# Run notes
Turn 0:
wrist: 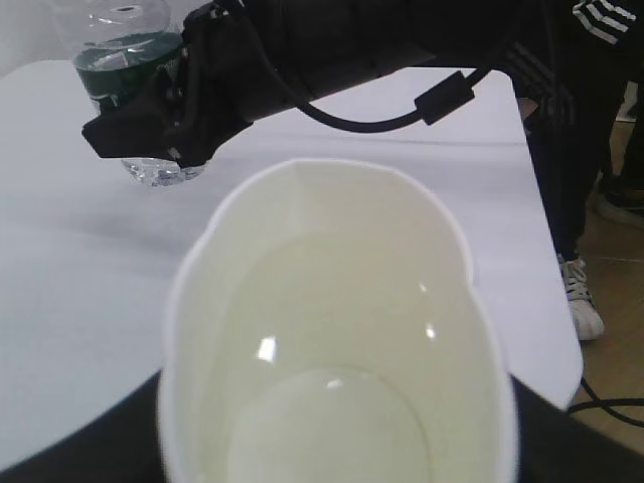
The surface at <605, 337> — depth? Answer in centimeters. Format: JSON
{"estimate_cm": 104.7}
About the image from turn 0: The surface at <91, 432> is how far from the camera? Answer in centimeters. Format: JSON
{"estimate_cm": 7.4}
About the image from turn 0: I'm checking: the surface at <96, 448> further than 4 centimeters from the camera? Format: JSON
{"estimate": true}
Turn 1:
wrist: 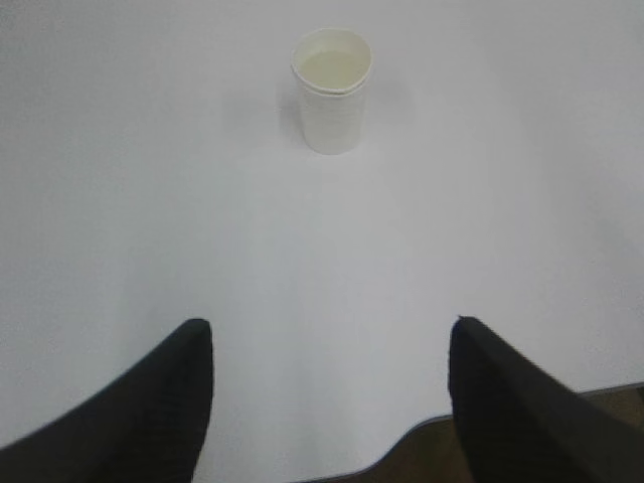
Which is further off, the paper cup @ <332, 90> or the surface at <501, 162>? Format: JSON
{"estimate": "surface at <501, 162>"}
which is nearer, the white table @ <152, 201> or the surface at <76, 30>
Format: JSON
{"estimate": "white table @ <152, 201>"}
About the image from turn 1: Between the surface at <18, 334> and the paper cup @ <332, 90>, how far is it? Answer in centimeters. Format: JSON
{"estimate_cm": 23.9}
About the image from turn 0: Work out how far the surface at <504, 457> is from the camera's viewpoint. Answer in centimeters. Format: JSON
{"estimate_cm": 6.6}
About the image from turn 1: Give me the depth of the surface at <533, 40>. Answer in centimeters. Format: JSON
{"estimate_cm": 46.0}
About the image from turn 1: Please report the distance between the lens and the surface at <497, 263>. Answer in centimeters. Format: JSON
{"estimate_cm": 32.4}
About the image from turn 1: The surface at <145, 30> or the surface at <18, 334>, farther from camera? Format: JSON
{"estimate": "surface at <145, 30>"}
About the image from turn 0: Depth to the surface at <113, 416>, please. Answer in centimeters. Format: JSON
{"estimate_cm": 7.8}
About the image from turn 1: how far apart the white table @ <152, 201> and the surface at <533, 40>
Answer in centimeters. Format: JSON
{"estimate_cm": 36.6}
